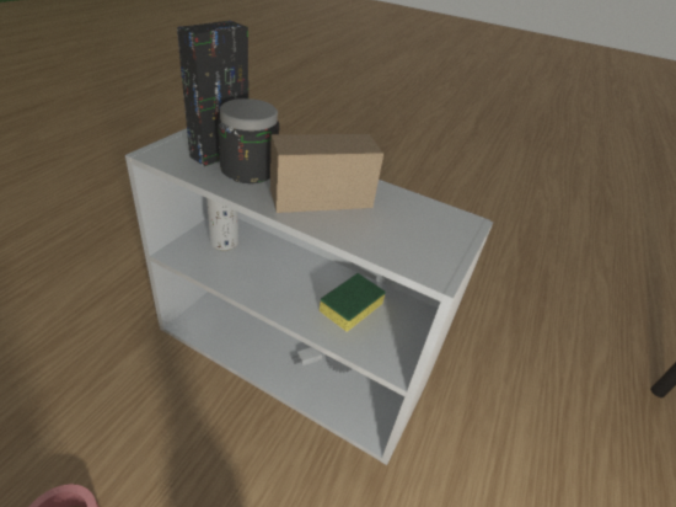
Input: how far between the box near [323, 171] and the jar near [246, 139]
I need it in mm. Tell me briefly.
Output: Roughly 119 mm.
Input: Please estimate how far the spot at [279, 400] lies from the sponge near [352, 302]. I need it in mm. Tell me briefly.
Output: About 263 mm apart.
Input: Tell me how far it is between the spot at [146, 307] and the spot at [172, 228]. I need it in mm. Tell me briefly.
Output: Estimated: 250 mm.
